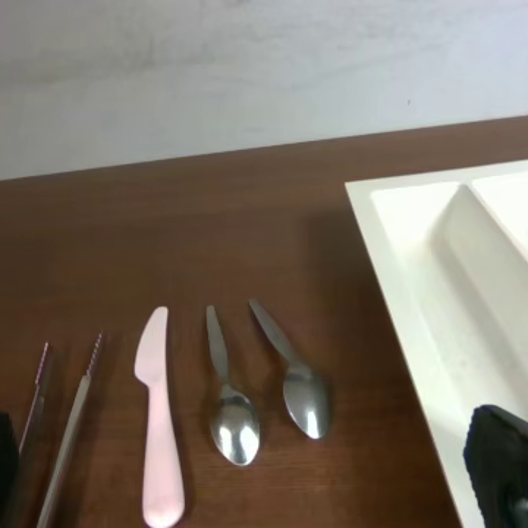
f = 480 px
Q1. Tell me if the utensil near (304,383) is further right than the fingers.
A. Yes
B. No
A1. A

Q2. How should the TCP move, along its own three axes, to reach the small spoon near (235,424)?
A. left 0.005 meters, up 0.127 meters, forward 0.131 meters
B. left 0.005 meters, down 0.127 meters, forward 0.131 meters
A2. B

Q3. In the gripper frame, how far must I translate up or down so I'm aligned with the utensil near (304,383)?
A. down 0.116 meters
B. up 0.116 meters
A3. A

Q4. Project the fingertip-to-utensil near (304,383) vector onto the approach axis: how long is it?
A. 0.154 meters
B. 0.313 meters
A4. A

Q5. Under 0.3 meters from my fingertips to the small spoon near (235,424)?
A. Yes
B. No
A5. A

